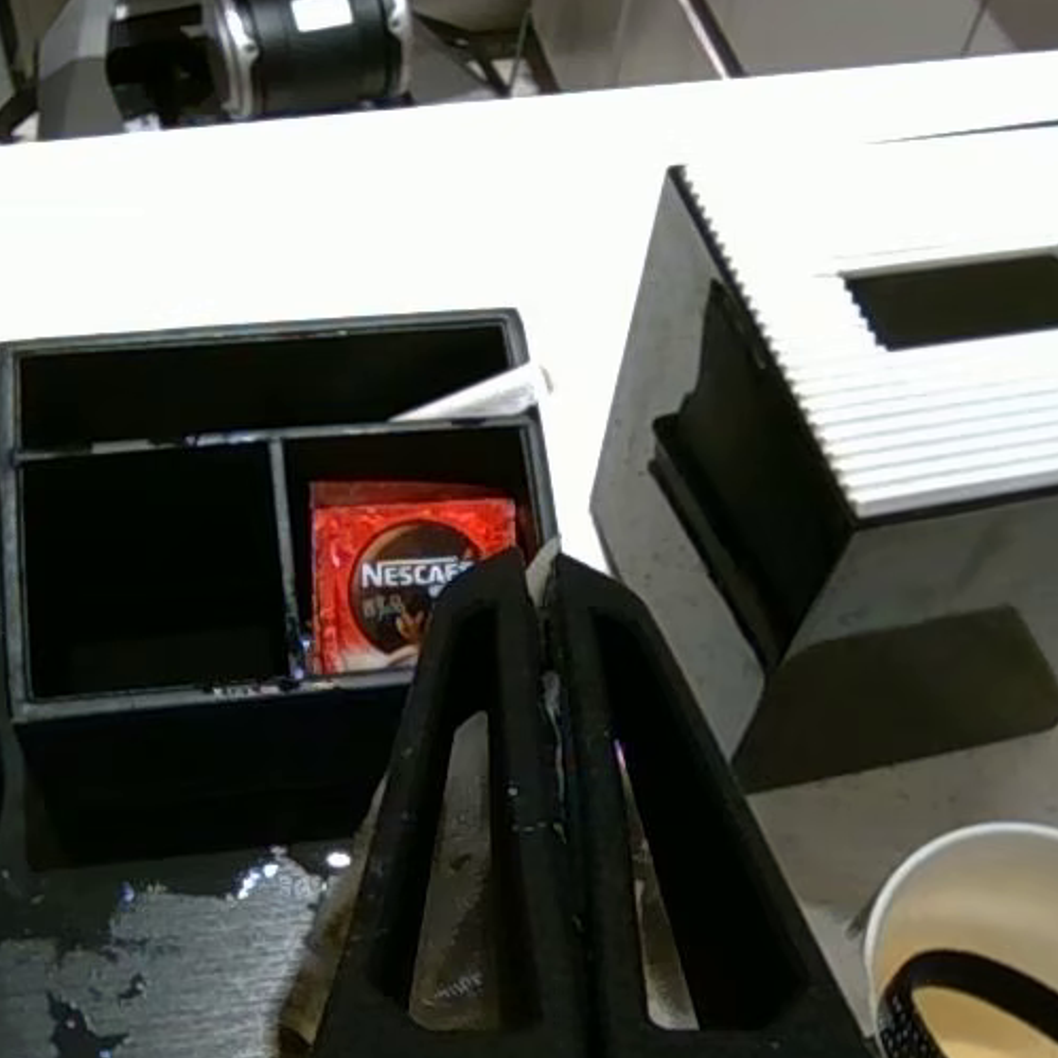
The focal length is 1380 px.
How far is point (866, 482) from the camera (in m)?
0.330
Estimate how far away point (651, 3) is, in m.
1.449
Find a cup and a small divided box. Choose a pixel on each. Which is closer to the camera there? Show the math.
Cup: pixel (1016, 893), depth ~ 35.7 cm
Small divided box: pixel (206, 745), depth ~ 40.6 cm
Compare the depths: 35.7 < 40.6
Closer: cup
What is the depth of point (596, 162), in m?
0.611
